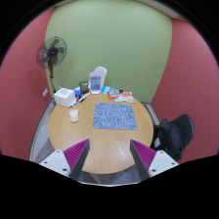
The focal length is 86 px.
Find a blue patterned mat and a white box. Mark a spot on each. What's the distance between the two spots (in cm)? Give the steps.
Blue patterned mat: at (116, 117), depth ≈ 60.7 cm
White box: at (65, 96), depth ≈ 57.3 cm
Offset in the image plane ≈ 41.5 cm
Depth offset = 60.7 - 57.3 = 3.4 cm
Distance = √(offset in the image plane² + depth offset²) = √(41.5² + 3.4²) = 41.6 cm
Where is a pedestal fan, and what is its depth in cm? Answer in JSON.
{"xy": [51, 53], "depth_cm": 65.1}
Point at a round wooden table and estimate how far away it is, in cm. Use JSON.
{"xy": [88, 132], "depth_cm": 49.5}
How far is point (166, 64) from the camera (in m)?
1.275
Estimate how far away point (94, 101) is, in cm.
71.8
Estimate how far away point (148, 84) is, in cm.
165.5
